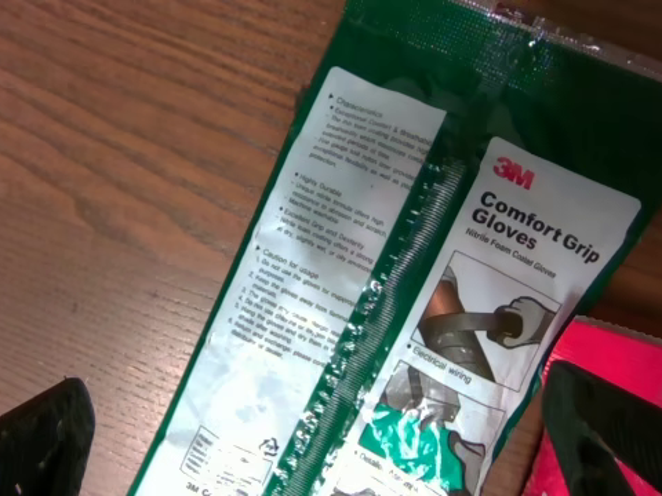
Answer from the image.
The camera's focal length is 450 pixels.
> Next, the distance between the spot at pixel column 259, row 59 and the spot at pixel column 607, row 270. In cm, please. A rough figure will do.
Approximately 16 cm.
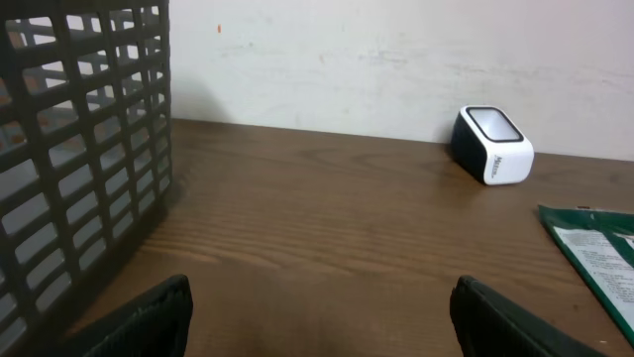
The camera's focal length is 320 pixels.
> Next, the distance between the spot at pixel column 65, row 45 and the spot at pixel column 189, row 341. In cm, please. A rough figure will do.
Approximately 22 cm.
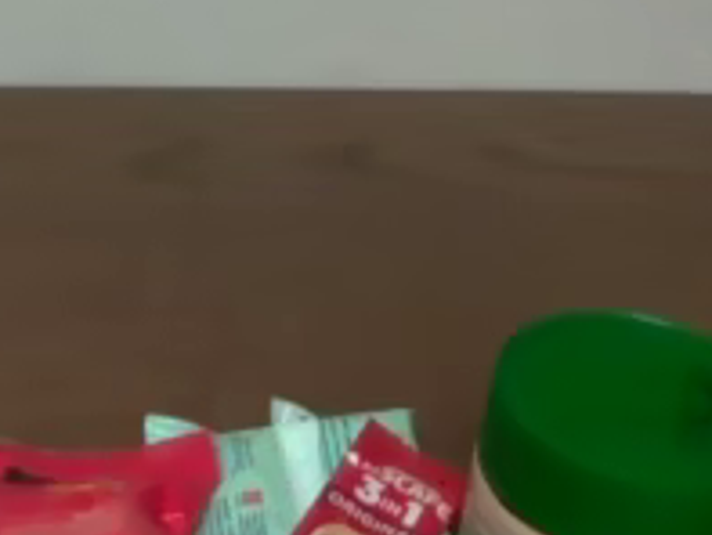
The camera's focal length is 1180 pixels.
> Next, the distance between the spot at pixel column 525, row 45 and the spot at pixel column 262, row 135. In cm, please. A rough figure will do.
Approximately 15 cm.
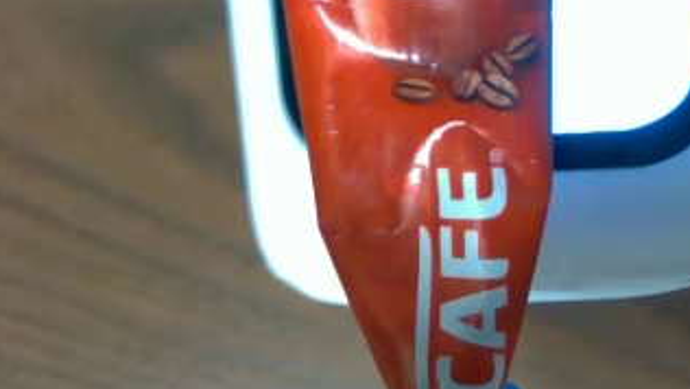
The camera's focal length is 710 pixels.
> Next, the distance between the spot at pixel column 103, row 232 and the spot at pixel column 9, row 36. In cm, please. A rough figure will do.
Approximately 6 cm.
